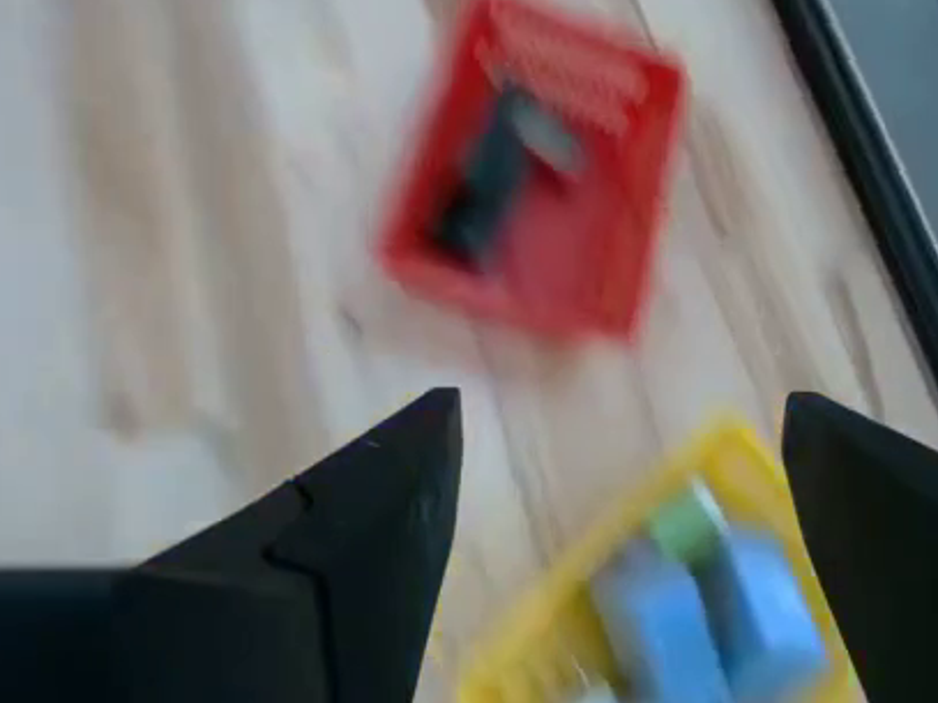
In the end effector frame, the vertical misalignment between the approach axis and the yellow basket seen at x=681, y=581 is 14.9 centimeters down.
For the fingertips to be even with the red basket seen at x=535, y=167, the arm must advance 28.5 centimeters.
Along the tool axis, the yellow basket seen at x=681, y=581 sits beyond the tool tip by 13.4 centimeters.
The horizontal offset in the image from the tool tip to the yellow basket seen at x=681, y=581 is 3.8 centimeters to the right.
